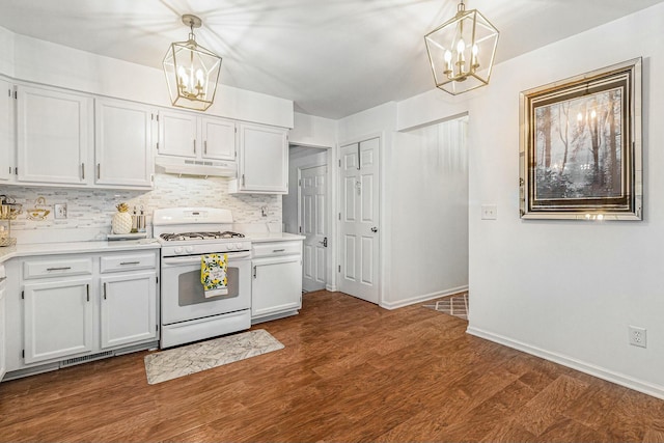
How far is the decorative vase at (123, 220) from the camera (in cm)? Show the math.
Opposite edges: (122, 202), (122, 234)
Real size ≈ 29.7 cm
Size in pixels = 234 − 202 = 32 px
Focal length ≈ 330 px
Depth = focal length × real size ÷ size in pixels = 330 × 29.7 ÷ 32 = 306.3 cm
